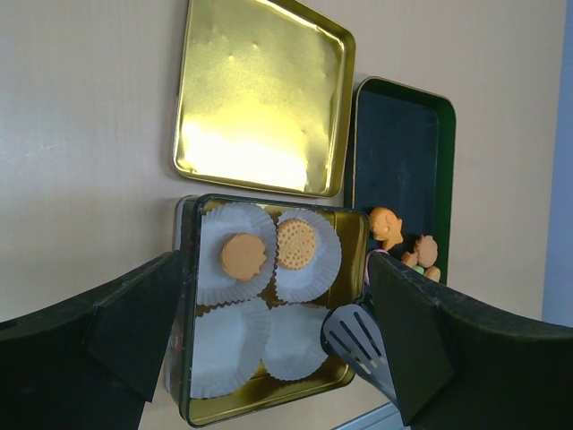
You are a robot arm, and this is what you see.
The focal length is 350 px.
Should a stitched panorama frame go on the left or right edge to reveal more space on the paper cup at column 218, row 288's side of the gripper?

left

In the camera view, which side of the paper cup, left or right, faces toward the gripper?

right

